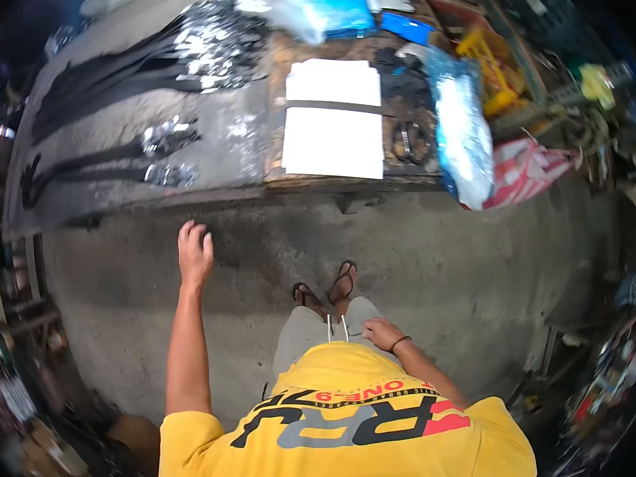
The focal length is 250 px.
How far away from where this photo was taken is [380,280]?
1320 millimetres

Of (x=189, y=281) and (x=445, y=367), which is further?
(x=445, y=367)

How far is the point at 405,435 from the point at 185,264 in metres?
0.491

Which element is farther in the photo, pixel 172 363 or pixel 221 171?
pixel 221 171

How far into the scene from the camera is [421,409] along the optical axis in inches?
7.98

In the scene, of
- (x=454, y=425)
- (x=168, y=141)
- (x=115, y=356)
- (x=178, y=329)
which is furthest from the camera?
(x=115, y=356)

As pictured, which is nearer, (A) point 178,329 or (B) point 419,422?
(B) point 419,422

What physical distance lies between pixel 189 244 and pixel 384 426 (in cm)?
47.6

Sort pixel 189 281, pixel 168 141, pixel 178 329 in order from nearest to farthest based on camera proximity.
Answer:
pixel 178 329 < pixel 189 281 < pixel 168 141

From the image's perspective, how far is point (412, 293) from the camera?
1.343 metres

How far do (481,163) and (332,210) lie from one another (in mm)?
925

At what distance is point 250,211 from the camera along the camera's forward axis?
4.188 ft

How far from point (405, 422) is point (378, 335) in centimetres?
39.3

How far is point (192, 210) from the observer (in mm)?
1248

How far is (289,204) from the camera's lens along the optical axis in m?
1.328

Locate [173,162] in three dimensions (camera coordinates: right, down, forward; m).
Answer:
(-0.372, -0.200, 0.531)

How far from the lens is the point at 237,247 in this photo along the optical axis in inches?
50.98

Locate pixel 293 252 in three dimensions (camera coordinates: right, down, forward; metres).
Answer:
(-0.133, 0.074, 1.314)

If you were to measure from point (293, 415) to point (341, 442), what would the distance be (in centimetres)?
6.4

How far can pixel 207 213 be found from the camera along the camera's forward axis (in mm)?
1273

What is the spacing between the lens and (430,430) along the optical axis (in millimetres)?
171

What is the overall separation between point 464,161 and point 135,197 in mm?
826

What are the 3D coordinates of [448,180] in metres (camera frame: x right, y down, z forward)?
(0.313, -0.139, 0.514)
